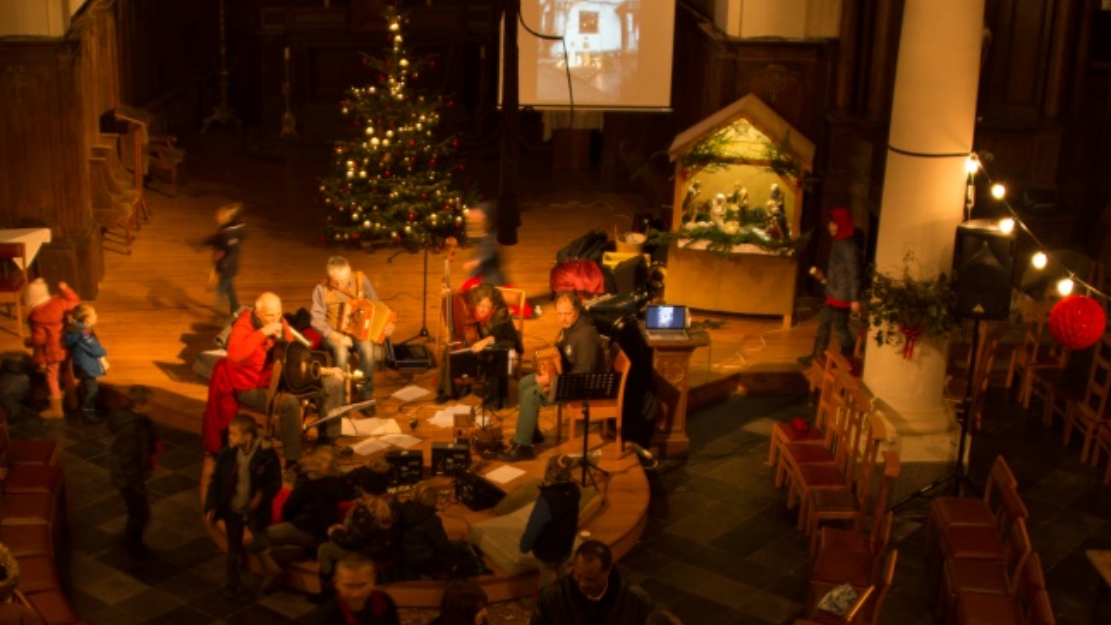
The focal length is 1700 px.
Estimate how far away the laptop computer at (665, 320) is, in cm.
1223.4
